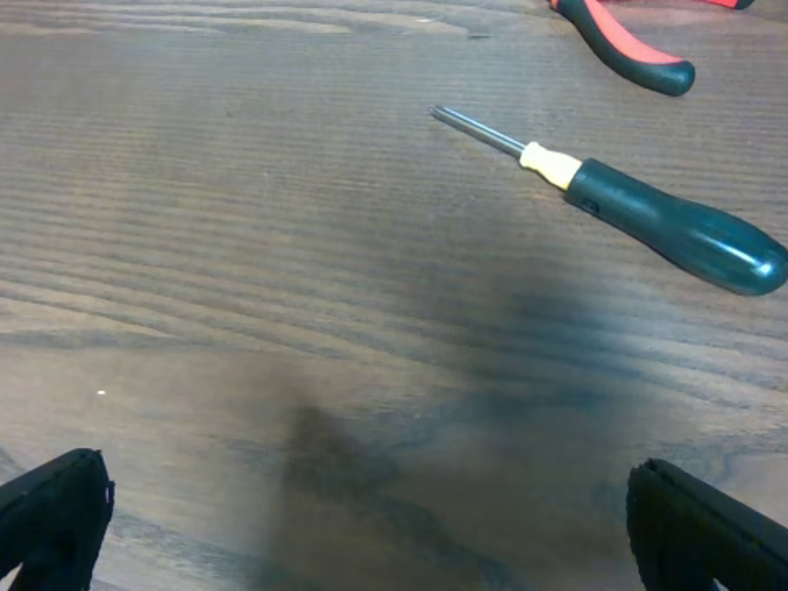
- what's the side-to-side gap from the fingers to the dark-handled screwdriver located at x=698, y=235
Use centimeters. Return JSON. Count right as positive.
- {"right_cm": 11.2}
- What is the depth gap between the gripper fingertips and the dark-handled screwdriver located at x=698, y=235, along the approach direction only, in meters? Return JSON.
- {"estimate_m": 0.101}
